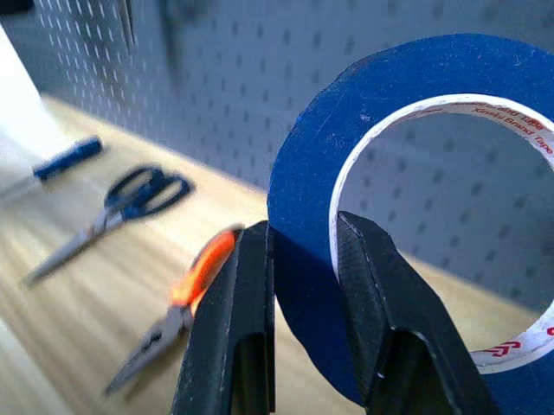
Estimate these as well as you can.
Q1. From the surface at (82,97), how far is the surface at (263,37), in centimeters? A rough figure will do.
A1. 40

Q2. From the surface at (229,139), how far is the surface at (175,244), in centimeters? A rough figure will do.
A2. 12

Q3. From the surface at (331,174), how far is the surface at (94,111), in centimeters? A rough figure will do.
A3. 53

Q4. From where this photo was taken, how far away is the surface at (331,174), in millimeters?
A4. 94

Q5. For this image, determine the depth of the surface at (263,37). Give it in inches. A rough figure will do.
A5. 10

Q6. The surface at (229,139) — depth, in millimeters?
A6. 345

